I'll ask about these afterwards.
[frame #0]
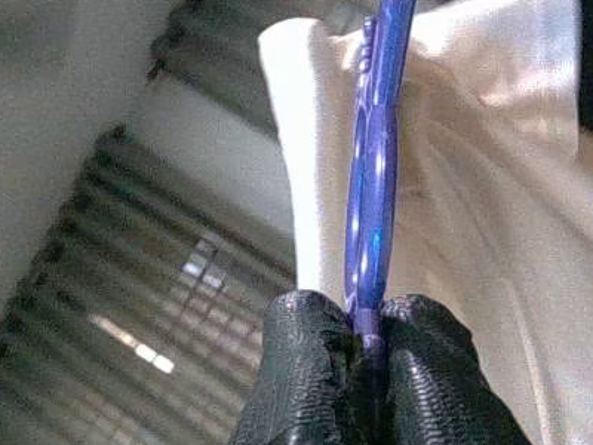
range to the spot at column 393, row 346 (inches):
3.1
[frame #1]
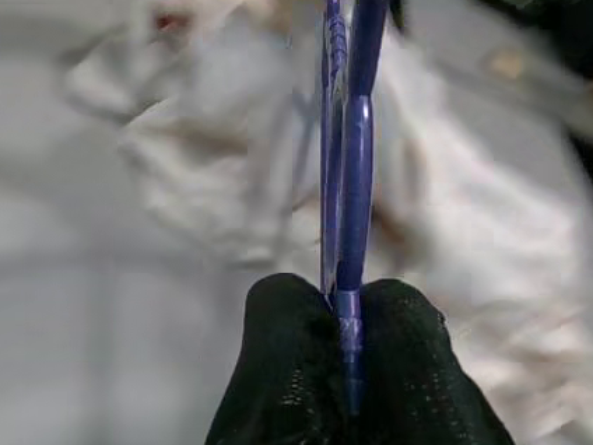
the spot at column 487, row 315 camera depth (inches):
10.5
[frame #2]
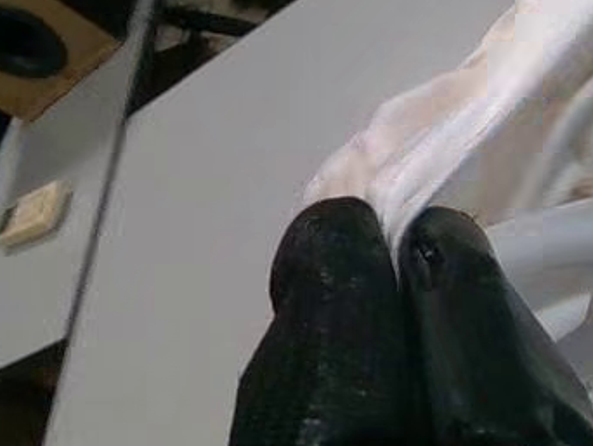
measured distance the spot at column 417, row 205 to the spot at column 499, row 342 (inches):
1.3
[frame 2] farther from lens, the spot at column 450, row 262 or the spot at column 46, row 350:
spot at column 46, row 350
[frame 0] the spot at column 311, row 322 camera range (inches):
3.2
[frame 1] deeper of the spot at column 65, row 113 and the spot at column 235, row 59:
spot at column 65, row 113
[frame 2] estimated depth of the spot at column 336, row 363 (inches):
2.5
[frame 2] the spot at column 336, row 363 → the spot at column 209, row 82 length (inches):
21.3
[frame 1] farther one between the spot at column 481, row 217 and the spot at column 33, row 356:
spot at column 481, row 217
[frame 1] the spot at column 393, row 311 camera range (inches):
3.1
